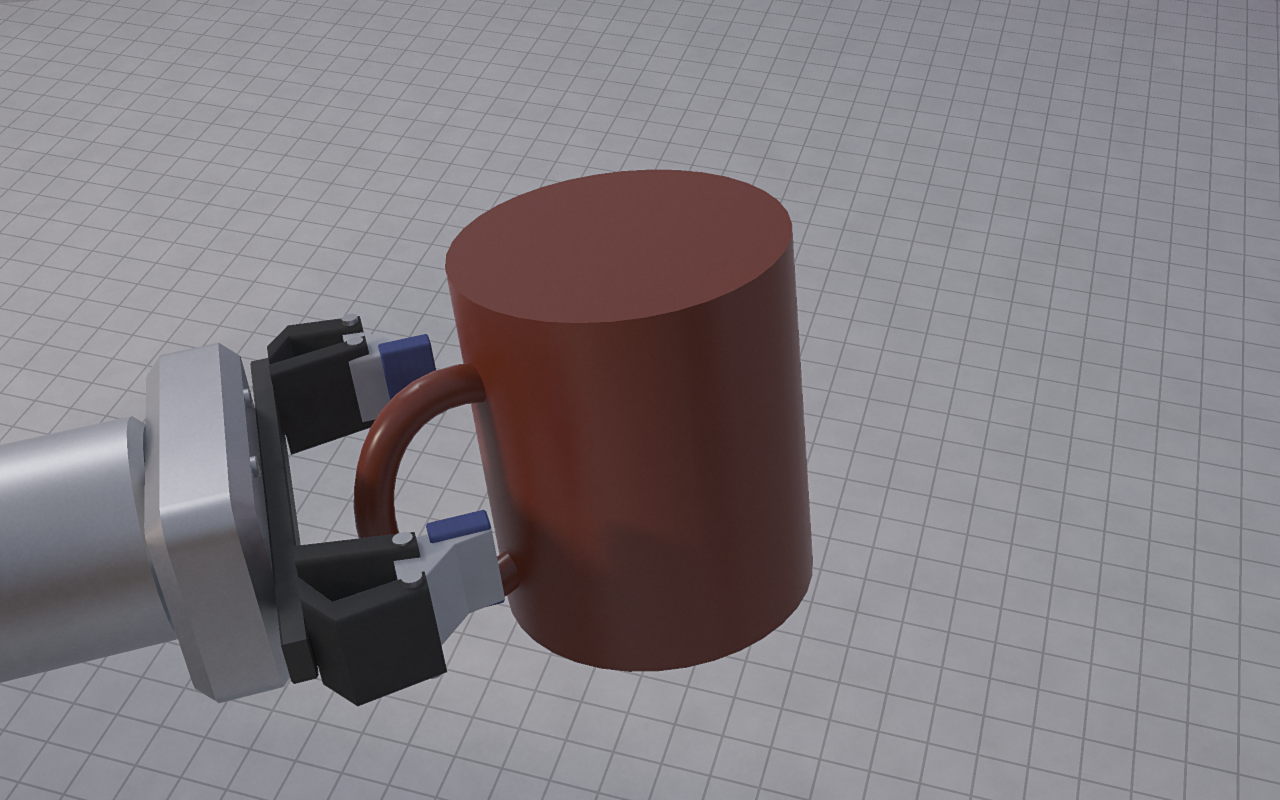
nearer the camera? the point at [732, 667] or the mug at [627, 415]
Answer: mug at [627, 415]
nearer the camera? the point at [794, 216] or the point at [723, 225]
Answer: point at [723, 225]
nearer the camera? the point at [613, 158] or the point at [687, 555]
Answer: point at [687, 555]
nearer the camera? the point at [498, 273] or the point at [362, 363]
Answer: point at [498, 273]
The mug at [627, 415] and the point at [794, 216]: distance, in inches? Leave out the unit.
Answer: 75.1
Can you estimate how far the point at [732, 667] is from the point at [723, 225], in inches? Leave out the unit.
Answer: 50.7
